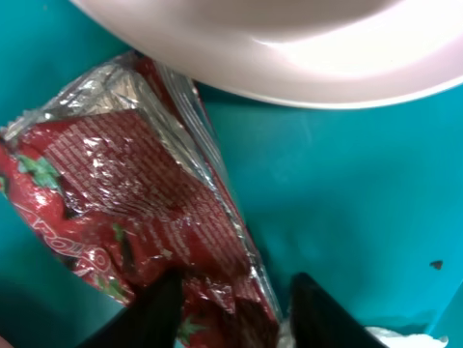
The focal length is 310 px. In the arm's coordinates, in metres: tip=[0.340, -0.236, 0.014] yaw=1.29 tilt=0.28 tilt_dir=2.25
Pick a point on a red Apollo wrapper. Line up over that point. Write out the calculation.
Red Apollo wrapper: at (106, 174)
Going straight down, the gripper lands at: (234, 285)
Gap right in the picture ~ -0.033 m
Gap up in the picture ~ 0.037 m
Picture right, in the arm's axes = (cos(yaw), sin(yaw)) = (cos(1.29), sin(1.29)) = (0.277, 0.961)
Picture up, in the arm's axes = (-sin(yaw), cos(yaw)) = (-0.961, 0.277)
Move = gap right * picture right + gap up * picture up = -0.033 * (0.277, 0.961) + 0.037 * (-0.961, 0.277) = (-0.045, -0.021) m
New position = tip + move = (0.340, -0.236) + (-0.045, -0.021) = (0.295, -0.257) m
Length of the move = sqrt((-0.045)**2 + (-0.021)**2) = 0.050 m
Already lined up (within 0.02 m)? 0.050 >= 0.02, so no
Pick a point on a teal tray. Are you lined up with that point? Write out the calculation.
Teal tray: at (385, 189)
Going straight down, the gripper lands at: (234, 285)
Gap right in the picture ~ 0.059 m
Gap up in the picture ~ 0.024 m
Picture right, in the arm's axes = (cos(yaw), sin(yaw)) = (cos(1.29), sin(1.29)) = (0.277, 0.961)
Picture up, in the arm's axes = (-sin(yaw), cos(yaw)) = (-0.961, 0.277)
Move = gap right * picture right + gap up * picture up = 0.059 * (0.277, 0.961) + 0.024 * (-0.961, 0.277) = (-0.007, 0.063) m
New position = tip + move = (0.340, -0.236) + (-0.007, 0.063) = (0.333, -0.173) m
Length of the move = sqrt((-0.007)**2 + 0.063**2) = 0.063 m
Lined up (within 0.02 m)? 0.063 >= 0.02, so no
